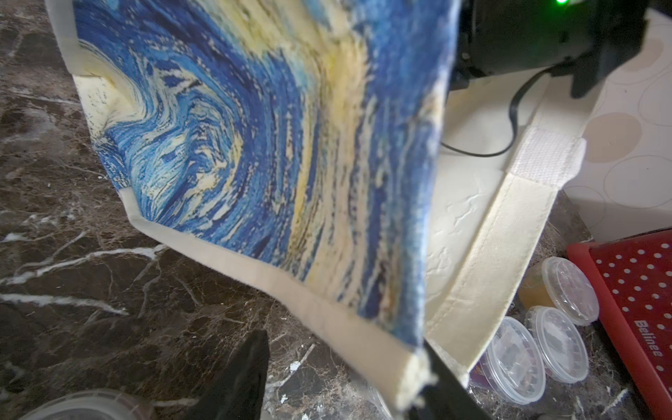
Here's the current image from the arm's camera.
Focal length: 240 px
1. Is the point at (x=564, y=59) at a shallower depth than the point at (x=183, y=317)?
Yes
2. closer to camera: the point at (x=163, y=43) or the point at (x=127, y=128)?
point at (x=163, y=43)
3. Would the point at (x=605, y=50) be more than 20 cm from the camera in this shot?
No
